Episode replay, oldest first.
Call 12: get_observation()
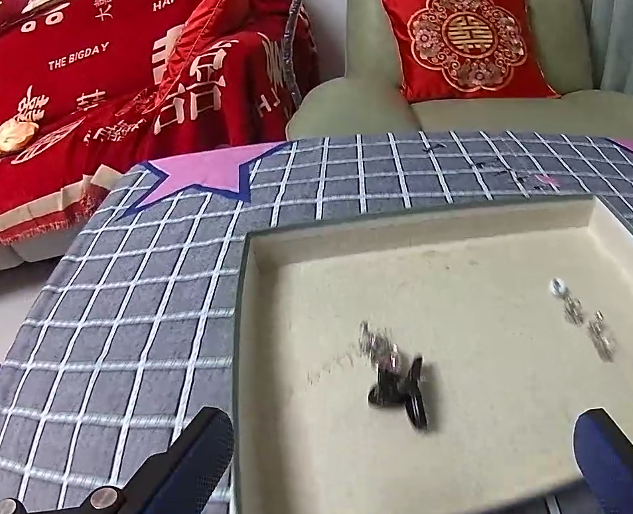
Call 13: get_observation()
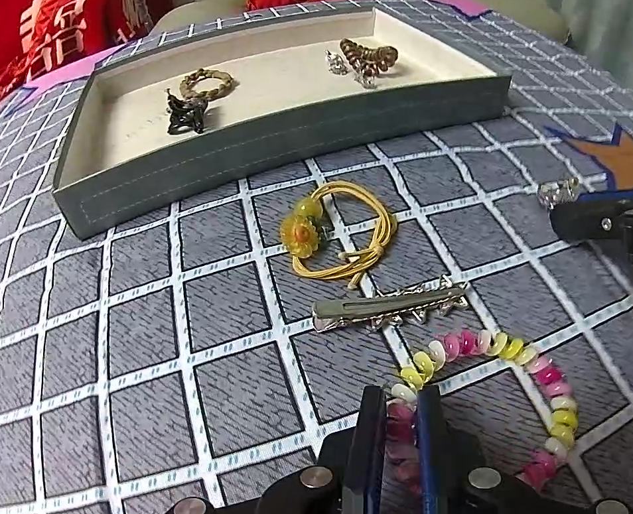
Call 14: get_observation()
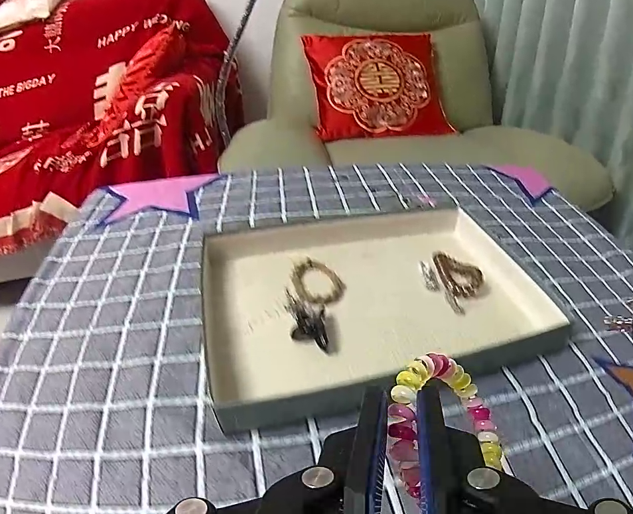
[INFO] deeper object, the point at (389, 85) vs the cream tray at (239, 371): The point at (389, 85)
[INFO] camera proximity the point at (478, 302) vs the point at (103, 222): The point at (478, 302)
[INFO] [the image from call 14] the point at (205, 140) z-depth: 958 mm
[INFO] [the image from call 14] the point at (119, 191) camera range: 584 mm
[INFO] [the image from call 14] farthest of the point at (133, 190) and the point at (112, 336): The point at (133, 190)
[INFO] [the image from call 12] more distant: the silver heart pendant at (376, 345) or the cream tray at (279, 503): The silver heart pendant
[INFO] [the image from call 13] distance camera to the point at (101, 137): 278 mm
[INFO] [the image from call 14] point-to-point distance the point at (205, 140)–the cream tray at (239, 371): 789 mm
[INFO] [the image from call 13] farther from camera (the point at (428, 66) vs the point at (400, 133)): The point at (428, 66)
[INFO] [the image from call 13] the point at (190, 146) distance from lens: 196 mm
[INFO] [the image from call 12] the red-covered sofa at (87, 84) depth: 1310 mm
